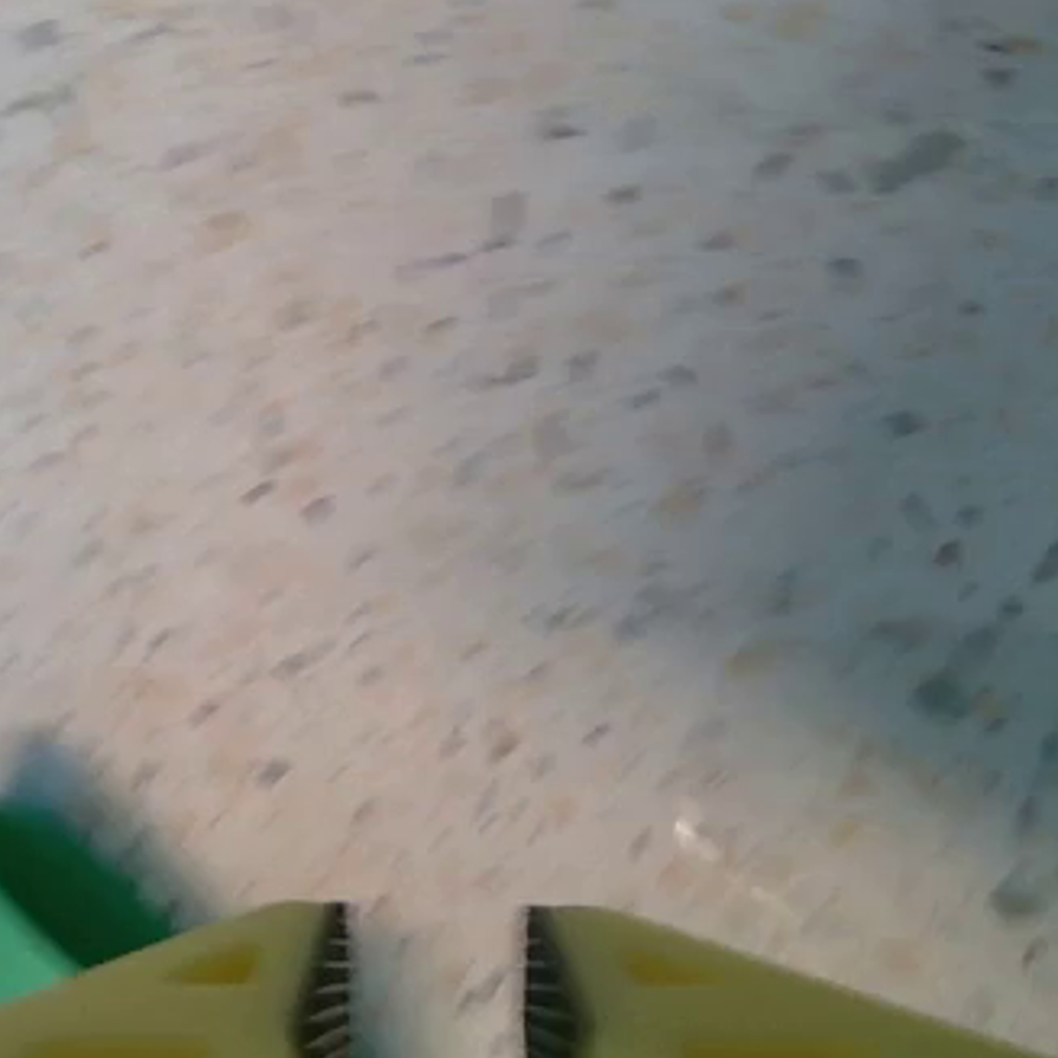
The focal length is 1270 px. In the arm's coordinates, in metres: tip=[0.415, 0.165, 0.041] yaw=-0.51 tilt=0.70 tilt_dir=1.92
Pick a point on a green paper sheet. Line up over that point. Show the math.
Green paper sheet: pixel (30, 907)
Spot straight below the gripper: (627, 847)
Error right in the image ≈ -0.073 m
Error up in the image ≈ -0.015 m
Image right, in the arm's axes = (cos(yaw), sin(yaw)) = (cos(-0.51), sin(-0.51)) = (0.873, -0.488)
Image up, in the arm's axes = (-sin(yaw), cos(yaw)) = (0.488, 0.873)
Move = error right × image right + error up × image up = -0.073 × (0.873, -0.488) + (-0.015) × (0.488, 0.873) = (-0.071, 0.023) m
New position = tip + move = (0.415, 0.165) + (-0.071, 0.023) = (0.344, 0.188) m
Distance to move = √((-0.071)² + 0.023²) = 0.075 m
Lined up already (within 0.02 m)? 0.075 ≥ 0.02, so no
